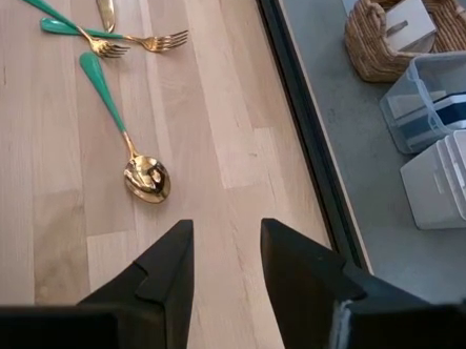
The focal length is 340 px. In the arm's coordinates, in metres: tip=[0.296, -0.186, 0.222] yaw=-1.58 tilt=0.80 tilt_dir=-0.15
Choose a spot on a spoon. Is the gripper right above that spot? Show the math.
Spoon: at (145, 172)
Going straight down, the gripper lands at: (168, 302)
Error right in the image: about -0.028 m
Error up in the image: about 0.118 m
Image right, in the arm's axes = (cos(yaw), sin(yaw)) = (cos(-1.58), sin(-1.58)) = (-0.009, -1.000)
Image up, in the arm's axes = (-sin(yaw), cos(yaw)) = (1.000, -0.009)
Move = error right * image right + error up * image up = -0.028 * (-0.009, -1.000) + 0.118 * (1.000, -0.009) = (0.118, 0.027) m
New position = tip + move = (0.296, -0.186) + (0.118, 0.027) = (0.414, -0.159) m
Distance to move = sqrt(0.118^2 + 0.027^2) = 0.121 m
Lined up (within 0.02 m)? 0.121 >= 0.02, so no
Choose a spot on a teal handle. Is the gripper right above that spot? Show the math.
Teal handle: at (89, 61)
Going straight down, the gripper lands at: (168, 302)
Error right in the image: about -0.098 m
Error up in the image: about 0.255 m
Image right, in the arm's axes = (cos(yaw), sin(yaw)) = (cos(-1.58), sin(-1.58)) = (-0.009, -1.000)
Image up, in the arm's axes = (-sin(yaw), cos(yaw)) = (1.000, -0.009)
Move = error right * image right + error up * image up = -0.098 * (-0.009, -1.000) + 0.255 * (1.000, -0.009) = (0.256, 0.096) m
New position = tip + move = (0.296, -0.186) + (0.256, 0.096) = (0.552, -0.090) m
Distance to move = sqrt(0.256^2 + 0.096^2) = 0.273 m
Lined up (within 0.02 m)? 0.273 >= 0.02, so no
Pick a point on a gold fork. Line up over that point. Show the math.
Gold fork: at (157, 44)
Going straight down, the gripper lands at: (168, 302)
Error right in the image: about -0.024 m
Error up in the image: about 0.290 m
Image right, in the arm's axes = (cos(yaw), sin(yaw)) = (cos(-1.58), sin(-1.58)) = (-0.009, -1.000)
Image up, in the arm's axes = (-sin(yaw), cos(yaw)) = (1.000, -0.009)
Move = error right * image right + error up * image up = -0.024 * (-0.009, -1.000) + 0.290 * (1.000, -0.009) = (0.290, 0.021) m
New position = tip + move = (0.296, -0.186) + (0.290, 0.021) = (0.586, -0.165) m
Distance to move = sqrt(0.290^2 + 0.021^2) = 0.291 m
Already lined up (within 0.02 m)? 0.291 >= 0.02, so no
